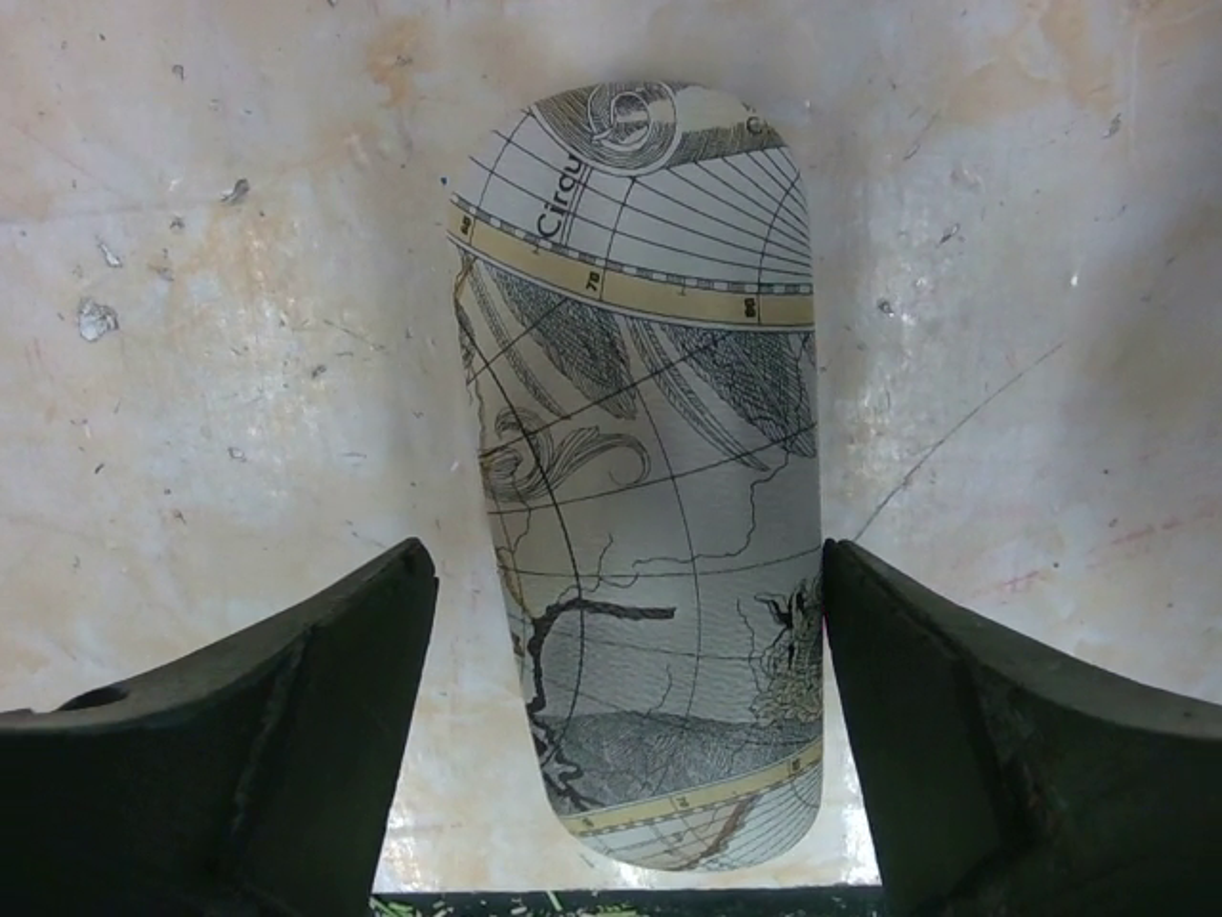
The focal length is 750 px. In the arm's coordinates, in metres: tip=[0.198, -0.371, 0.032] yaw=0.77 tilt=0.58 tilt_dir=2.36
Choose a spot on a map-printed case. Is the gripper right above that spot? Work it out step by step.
Map-printed case: pixel (640, 423)
Spot straight below the gripper: (625, 555)
Gap right in the image: about 0.003 m
Gap up in the image: about 0.032 m
Image right, in the arm's axes = (cos(yaw), sin(yaw)) = (cos(0.77), sin(0.77)) = (0.718, 0.696)
Image up, in the arm's axes = (-sin(yaw), cos(yaw)) = (-0.696, 0.718)
Move = gap right * image right + gap up * image up = 0.003 * (0.718, 0.696) + 0.032 * (-0.696, 0.718) = (-0.020, 0.025) m
Target = tip + move = (0.198, -0.371) + (-0.020, 0.025) = (0.178, -0.346) m
Distance to move = sqrt((-0.020)^2 + 0.025^2) = 0.032 m
Lined up (within 0.02 m)? 0.032 >= 0.02, so no
